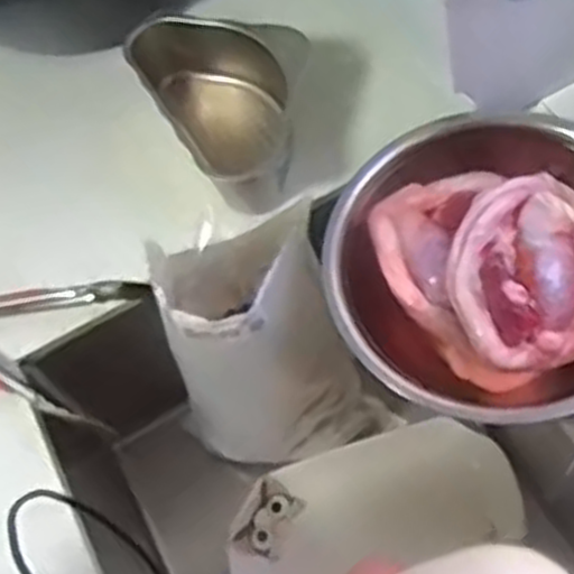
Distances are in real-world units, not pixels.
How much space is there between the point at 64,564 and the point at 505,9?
53.1cm

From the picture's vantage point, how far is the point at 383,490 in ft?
2.828

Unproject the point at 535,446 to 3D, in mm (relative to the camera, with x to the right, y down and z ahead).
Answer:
(218, 139, 764)

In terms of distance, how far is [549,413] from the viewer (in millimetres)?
581

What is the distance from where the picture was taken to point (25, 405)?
0.746 metres

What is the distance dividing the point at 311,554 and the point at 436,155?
398mm

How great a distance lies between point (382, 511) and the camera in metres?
0.856

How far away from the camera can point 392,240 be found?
688mm

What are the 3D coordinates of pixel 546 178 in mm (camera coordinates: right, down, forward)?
(213, -88, 691)

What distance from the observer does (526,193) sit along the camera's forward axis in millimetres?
669

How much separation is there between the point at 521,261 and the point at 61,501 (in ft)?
1.287

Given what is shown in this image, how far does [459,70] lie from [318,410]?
334 mm

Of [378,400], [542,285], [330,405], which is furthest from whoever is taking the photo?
[378,400]

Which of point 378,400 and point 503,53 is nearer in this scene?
point 503,53

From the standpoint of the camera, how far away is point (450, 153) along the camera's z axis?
0.719 m

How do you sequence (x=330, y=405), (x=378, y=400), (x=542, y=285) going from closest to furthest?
1. (x=542, y=285)
2. (x=330, y=405)
3. (x=378, y=400)

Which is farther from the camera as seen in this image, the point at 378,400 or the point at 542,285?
the point at 378,400

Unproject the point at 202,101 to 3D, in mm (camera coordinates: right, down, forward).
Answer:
(-86, -192, 902)

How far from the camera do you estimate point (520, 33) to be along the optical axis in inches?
26.06

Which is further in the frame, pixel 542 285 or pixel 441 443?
pixel 441 443

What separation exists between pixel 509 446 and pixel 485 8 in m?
0.389

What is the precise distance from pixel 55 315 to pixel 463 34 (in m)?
0.419

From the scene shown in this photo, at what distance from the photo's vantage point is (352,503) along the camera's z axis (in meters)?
0.869
